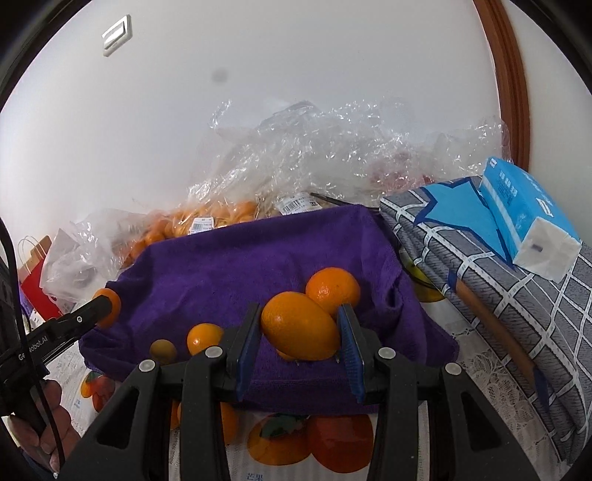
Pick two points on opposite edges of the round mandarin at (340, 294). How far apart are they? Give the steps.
True span ≈ 3.9 cm
Edge pixels: (315, 273), (354, 306)
Span in the image = √((354 − 315)² + (306 − 273)²) = 51 px
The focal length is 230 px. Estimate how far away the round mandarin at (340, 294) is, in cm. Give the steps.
Distance = focal length × true span / span in the image = 230 × 3.9 / 51 = 17.6 cm
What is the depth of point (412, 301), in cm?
14.1
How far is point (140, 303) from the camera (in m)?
0.245
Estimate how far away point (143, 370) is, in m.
0.057
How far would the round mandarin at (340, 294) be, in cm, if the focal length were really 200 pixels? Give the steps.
Distance = focal length × true span / span in the image = 200 × 3.9 / 51 = 15.3 cm
